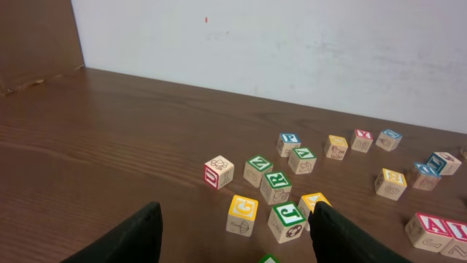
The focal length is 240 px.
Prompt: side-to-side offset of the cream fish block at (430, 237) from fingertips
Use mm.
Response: right 225

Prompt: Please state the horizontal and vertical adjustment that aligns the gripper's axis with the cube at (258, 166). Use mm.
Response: right 33 and down 117

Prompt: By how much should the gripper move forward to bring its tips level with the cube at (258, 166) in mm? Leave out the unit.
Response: 205

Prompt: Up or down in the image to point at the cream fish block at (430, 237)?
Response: down

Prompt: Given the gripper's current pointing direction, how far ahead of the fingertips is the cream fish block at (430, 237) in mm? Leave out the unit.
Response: 119

